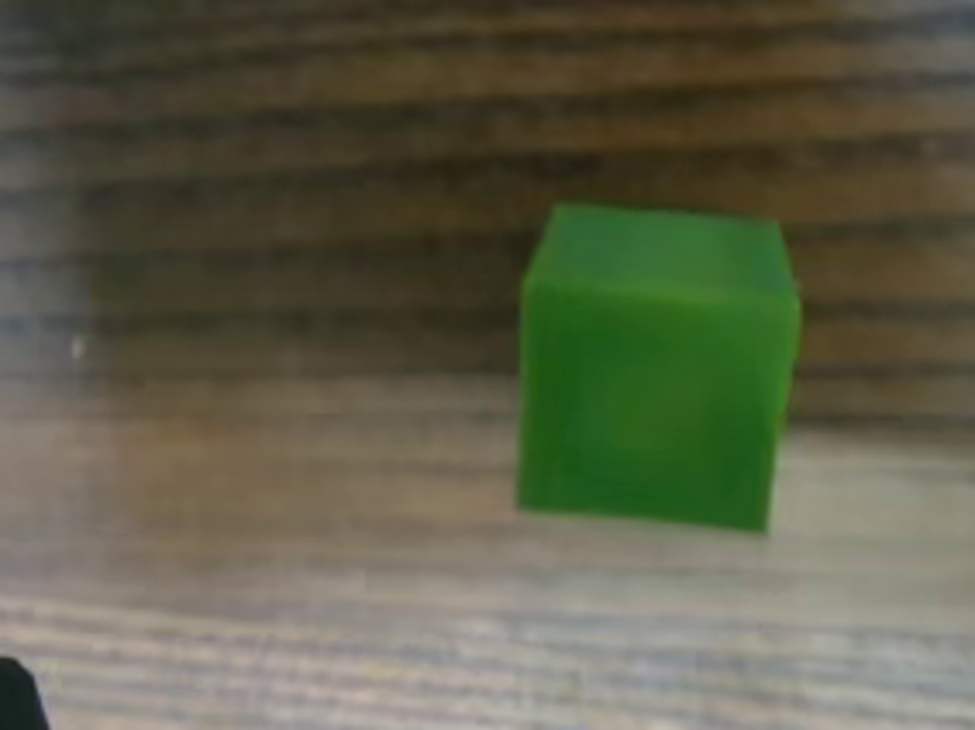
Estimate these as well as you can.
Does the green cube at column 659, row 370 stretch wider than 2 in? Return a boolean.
False
